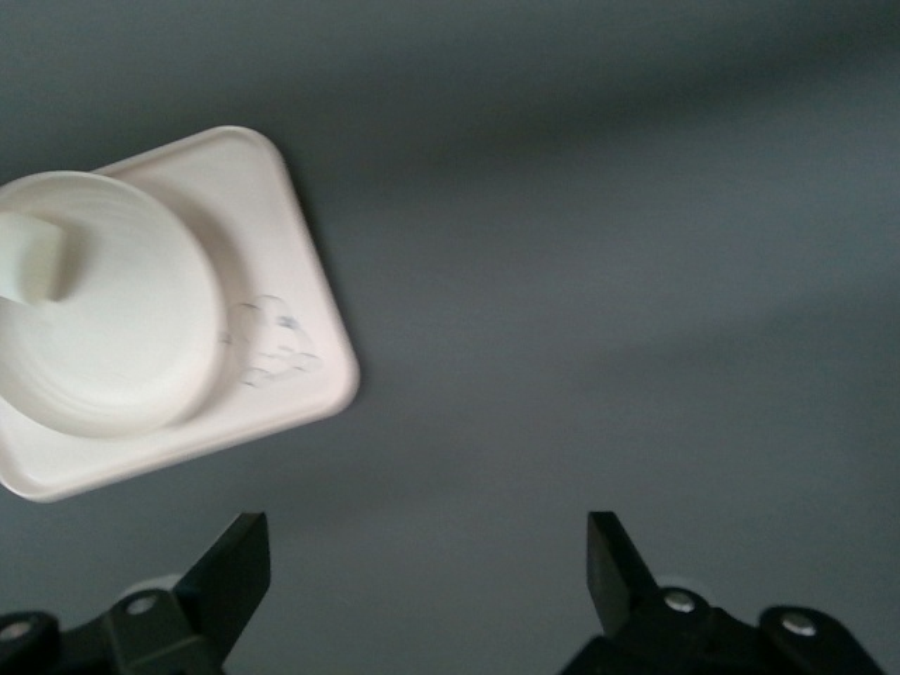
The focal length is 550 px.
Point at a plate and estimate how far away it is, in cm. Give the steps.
Location: (114, 357)
Opposite edges: (111, 179), (111, 436)
Apparent size = 436 - 179 = 257 px
Actual size: about 20.4 cm
Depth = focal length * actual size / apparent size = 550 * 20.4 / 257 = 43.7 cm
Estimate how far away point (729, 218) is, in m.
0.404
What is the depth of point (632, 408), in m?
0.433
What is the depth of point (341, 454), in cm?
44.4
